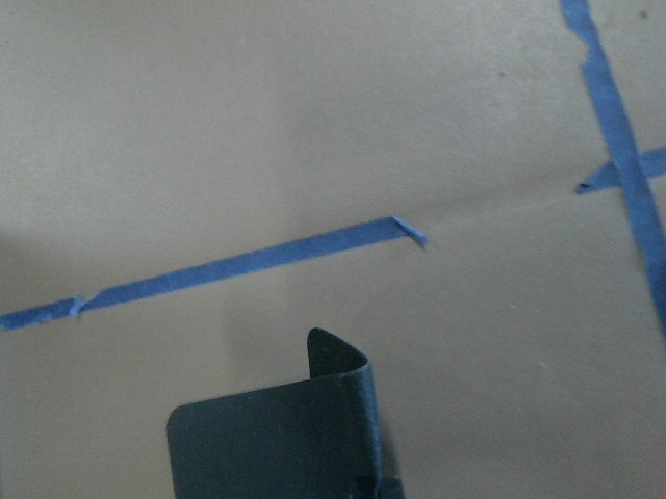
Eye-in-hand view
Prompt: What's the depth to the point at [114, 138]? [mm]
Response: 252 millimeters

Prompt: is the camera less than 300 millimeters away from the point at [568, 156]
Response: yes

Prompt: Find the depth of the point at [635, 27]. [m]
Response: 0.185 meters

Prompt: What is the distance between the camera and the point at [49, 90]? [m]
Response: 0.270 meters

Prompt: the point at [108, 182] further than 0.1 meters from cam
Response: yes

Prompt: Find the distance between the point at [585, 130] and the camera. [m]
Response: 0.185 meters

